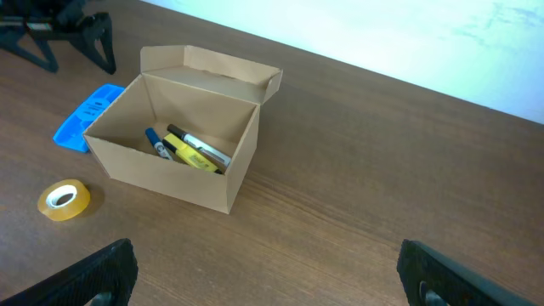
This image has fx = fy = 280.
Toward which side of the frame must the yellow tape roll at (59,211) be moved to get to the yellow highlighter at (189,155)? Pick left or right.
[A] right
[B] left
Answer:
[A] right
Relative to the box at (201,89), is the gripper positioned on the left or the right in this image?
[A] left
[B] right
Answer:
[B] right
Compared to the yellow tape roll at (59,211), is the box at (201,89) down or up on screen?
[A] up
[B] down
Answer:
[A] up
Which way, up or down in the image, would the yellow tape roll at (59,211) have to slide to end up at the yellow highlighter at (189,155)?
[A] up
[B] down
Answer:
[A] up
